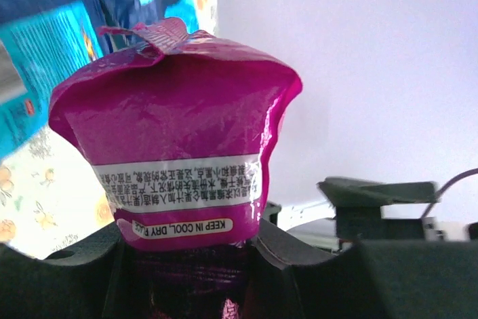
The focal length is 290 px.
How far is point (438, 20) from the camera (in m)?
0.591
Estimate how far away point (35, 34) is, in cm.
19.0
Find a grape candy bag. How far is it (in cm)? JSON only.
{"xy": [167, 111], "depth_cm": 7.7}
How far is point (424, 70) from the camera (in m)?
0.631
